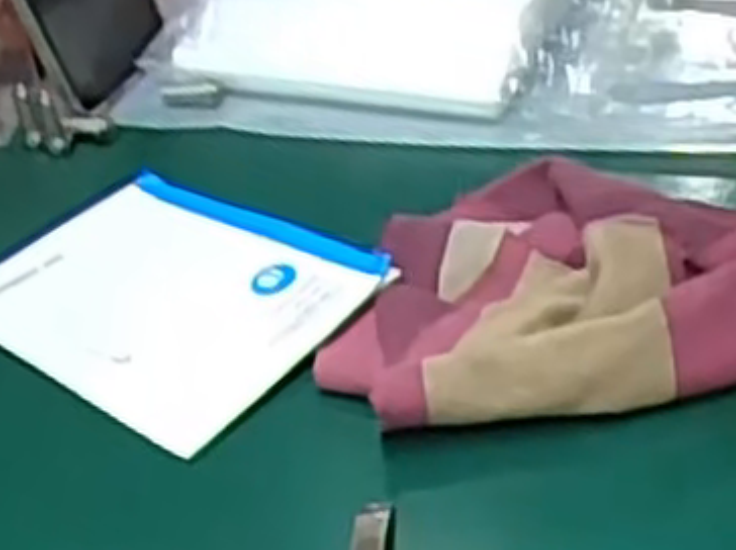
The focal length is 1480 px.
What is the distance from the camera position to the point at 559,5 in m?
0.625

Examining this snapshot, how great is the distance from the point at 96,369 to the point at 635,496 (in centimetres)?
19.6

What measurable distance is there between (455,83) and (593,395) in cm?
20.5

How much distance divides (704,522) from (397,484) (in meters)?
0.094

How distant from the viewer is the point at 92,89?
70.0cm

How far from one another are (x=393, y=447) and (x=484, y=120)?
0.192 metres

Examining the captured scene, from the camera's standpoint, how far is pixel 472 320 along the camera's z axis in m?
0.490

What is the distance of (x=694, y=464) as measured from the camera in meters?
0.431

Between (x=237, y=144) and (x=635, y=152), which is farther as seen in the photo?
(x=237, y=144)

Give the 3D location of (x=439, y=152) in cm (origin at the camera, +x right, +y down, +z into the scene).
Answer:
(3.0, -5.0, 61.2)

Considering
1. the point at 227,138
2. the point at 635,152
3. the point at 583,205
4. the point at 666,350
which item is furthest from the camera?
the point at 227,138

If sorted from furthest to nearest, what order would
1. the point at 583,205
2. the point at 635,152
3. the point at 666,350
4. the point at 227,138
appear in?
the point at 227,138 → the point at 635,152 → the point at 583,205 → the point at 666,350

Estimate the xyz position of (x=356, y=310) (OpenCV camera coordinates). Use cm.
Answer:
(-0.4, 1.2, 51.0)

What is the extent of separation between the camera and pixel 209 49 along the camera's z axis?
668 millimetres

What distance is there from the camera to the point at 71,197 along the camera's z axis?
0.637m

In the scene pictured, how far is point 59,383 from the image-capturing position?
1.669ft

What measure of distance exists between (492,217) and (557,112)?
0.081 meters

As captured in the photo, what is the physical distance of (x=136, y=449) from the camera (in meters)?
0.480

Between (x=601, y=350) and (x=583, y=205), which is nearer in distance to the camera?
(x=601, y=350)

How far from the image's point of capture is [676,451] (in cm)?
43.6

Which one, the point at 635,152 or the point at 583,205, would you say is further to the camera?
the point at 635,152

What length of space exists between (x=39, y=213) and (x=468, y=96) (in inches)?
7.41

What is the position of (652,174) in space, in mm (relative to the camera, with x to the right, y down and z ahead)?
(109, -38, 562)
